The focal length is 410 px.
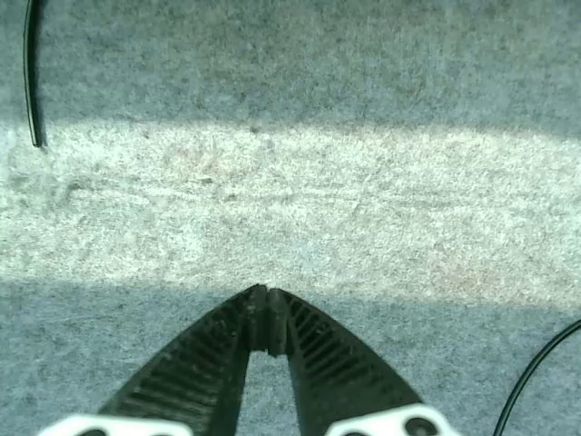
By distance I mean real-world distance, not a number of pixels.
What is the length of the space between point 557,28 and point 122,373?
0.282 meters

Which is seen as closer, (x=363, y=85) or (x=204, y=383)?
(x=204, y=383)

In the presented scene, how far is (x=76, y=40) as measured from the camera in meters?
0.206

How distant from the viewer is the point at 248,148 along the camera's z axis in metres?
0.207

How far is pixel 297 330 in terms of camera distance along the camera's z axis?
110 millimetres

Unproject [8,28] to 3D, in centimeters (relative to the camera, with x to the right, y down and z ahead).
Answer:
(-14.8, -9.6, 20.5)

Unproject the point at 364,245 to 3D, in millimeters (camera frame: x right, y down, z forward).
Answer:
(32, 14, 208)

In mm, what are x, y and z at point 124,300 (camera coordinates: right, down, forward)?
(-89, 41, 207)

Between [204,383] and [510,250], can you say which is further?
[510,250]

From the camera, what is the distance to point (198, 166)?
0.207 m

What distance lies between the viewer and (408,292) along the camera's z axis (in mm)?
209

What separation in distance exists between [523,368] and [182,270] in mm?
181

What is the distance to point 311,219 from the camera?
0.207 meters

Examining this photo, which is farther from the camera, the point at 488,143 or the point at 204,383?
the point at 488,143

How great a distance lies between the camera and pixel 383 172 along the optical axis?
20.8 centimetres

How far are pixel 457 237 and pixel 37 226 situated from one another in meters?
0.212

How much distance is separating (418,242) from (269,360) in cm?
9.7

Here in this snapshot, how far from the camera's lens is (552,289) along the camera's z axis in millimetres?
210

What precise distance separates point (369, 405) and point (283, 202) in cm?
13.5

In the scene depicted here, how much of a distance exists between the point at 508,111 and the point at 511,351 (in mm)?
122

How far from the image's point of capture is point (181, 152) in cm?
20.7
